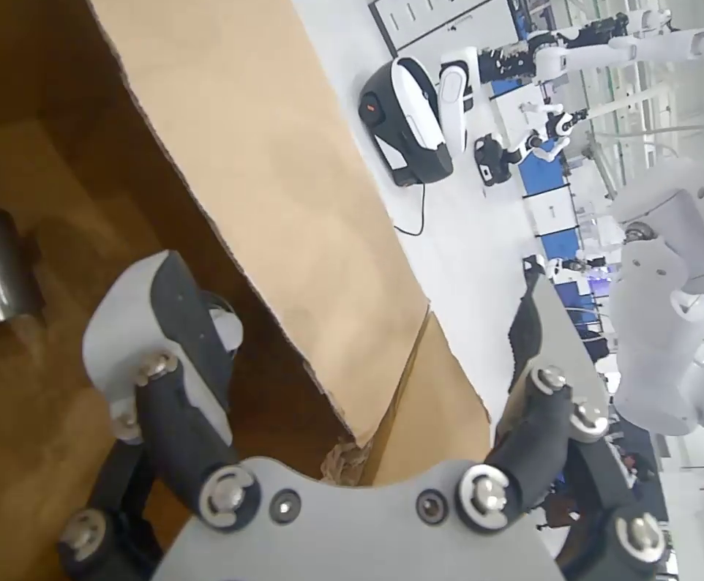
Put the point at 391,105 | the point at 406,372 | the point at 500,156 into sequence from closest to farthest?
1. the point at 406,372
2. the point at 391,105
3. the point at 500,156

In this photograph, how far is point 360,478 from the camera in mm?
171

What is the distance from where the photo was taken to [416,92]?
1.773 metres

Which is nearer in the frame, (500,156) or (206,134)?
(206,134)

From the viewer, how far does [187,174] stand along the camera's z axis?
117 millimetres

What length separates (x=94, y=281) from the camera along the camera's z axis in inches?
8.45

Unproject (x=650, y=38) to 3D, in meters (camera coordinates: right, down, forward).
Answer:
(1.207, -1.012, 1.212)

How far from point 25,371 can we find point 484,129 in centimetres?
562.8

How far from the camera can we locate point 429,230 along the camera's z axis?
2.546 m

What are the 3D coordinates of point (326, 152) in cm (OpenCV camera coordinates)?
(-1.4, -7.4, 18.2)

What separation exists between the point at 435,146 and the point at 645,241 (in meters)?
1.794

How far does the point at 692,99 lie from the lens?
5.803 meters

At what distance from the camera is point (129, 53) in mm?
102

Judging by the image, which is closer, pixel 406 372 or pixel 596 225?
pixel 406 372

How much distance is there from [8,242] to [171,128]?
0.465 feet

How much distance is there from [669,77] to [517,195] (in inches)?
152.55

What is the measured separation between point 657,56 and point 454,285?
1873mm

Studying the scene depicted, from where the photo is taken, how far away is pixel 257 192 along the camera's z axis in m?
0.141

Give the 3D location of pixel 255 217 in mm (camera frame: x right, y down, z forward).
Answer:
(-39, -29, 139)

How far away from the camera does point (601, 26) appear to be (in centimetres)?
137.9

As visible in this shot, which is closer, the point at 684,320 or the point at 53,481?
the point at 53,481

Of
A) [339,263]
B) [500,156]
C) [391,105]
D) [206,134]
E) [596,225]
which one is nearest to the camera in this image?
[206,134]

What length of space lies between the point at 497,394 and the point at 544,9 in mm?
7706
